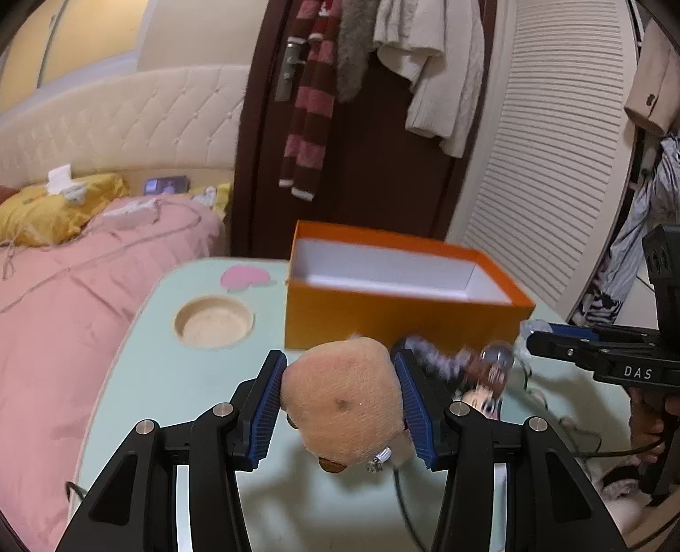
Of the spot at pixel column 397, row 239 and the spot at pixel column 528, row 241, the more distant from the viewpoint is the spot at pixel column 528, row 241.
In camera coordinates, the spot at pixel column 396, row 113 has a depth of 77.4 cm.
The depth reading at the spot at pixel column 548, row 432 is 5.2 cm.
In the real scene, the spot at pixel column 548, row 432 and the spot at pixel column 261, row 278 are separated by 30.4 cm, point to point.
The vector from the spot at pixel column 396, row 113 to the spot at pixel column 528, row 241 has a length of 58.1 cm.
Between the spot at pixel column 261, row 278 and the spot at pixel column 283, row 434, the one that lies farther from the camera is the spot at pixel column 261, row 278.
